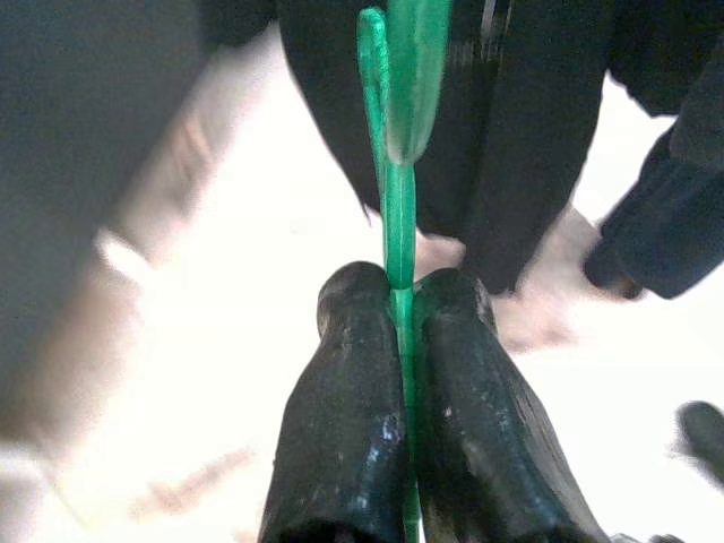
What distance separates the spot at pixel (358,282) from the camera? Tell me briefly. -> Close to 8.8 centimetres.
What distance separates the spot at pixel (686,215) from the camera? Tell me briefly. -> Close to 38.8 centimetres.
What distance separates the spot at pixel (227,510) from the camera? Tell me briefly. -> Close to 67.5 centimetres.
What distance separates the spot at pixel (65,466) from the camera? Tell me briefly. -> Close to 77.9 centimetres.
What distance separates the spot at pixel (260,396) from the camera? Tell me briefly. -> Close to 74.1 centimetres.
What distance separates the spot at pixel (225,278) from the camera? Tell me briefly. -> Close to 84.2 centimetres.
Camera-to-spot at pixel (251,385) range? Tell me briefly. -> Its depth is about 75.2 centimetres.
